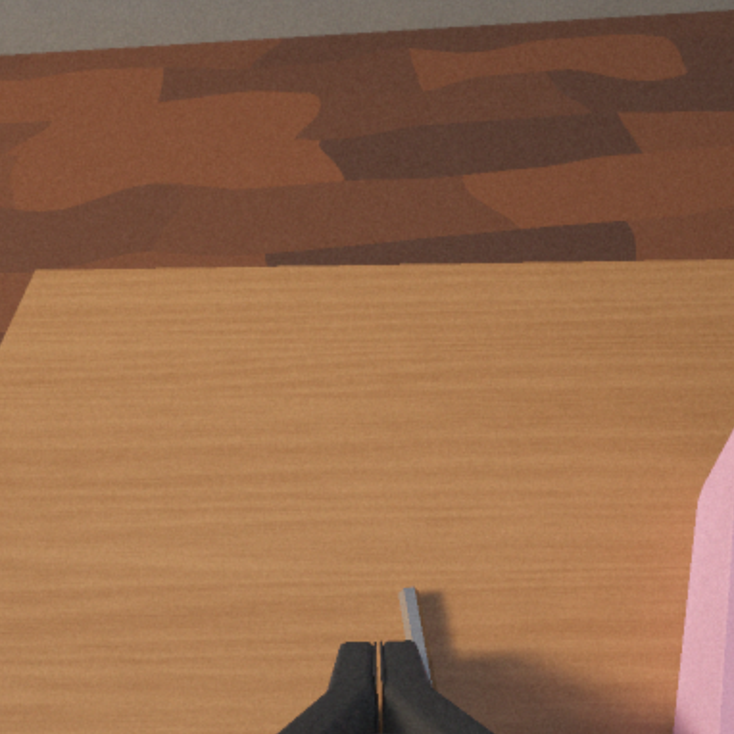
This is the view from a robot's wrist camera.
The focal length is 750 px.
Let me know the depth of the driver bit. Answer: That's 7.3 inches.
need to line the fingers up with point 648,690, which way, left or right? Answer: Right for point 648,690.
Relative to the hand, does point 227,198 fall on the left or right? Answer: Left, that's it.
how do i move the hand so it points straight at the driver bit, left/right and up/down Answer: Shift it 0.4 inches right and 0.3 inches up.
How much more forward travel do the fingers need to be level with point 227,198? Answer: 6.8 inches along the approach axis.
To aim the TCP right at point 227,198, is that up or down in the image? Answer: Up, toward point 227,198.
